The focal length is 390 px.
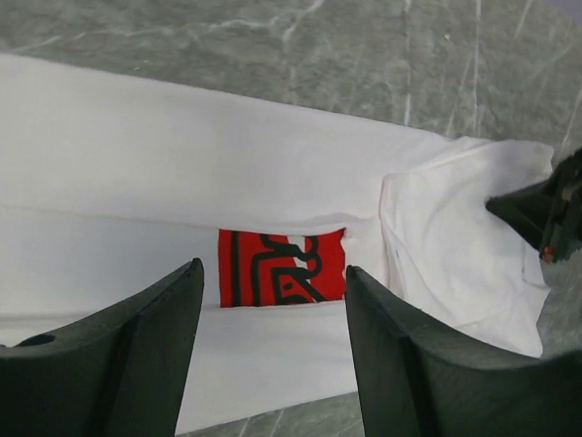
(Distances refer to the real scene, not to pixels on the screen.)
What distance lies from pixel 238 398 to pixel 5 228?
8.72 inches

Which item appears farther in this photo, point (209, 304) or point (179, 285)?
point (209, 304)

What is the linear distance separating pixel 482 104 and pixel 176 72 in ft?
1.11

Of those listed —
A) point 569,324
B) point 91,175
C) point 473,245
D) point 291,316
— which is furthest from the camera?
point 569,324

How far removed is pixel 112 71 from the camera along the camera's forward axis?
0.28 metres

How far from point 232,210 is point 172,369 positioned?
8.43 inches

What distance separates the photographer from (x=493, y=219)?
1.508 ft

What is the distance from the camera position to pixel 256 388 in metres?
0.34

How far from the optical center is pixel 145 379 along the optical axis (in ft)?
0.30

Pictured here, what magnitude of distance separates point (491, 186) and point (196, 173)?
13.47 inches

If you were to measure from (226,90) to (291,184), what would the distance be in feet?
0.31

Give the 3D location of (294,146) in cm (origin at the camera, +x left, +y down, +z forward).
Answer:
(-0.3, -6.3, 34.0)

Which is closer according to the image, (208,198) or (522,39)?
(208,198)

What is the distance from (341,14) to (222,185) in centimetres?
19.2

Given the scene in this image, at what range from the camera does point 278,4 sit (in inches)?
12.87

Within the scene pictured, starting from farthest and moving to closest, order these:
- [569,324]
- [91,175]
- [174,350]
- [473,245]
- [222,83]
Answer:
[569,324] → [473,245] → [222,83] → [91,175] → [174,350]

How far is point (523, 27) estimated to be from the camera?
0.46 metres

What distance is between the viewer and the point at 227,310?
0.32m

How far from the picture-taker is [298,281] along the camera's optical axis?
0.35 meters

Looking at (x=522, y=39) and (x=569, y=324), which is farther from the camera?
(x=569, y=324)

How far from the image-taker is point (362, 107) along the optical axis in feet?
1.21

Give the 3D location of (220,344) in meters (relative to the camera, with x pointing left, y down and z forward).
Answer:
(0.059, 0.105, 0.322)

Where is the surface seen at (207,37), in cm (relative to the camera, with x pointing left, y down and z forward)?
(6.5, -14.1, 30.3)
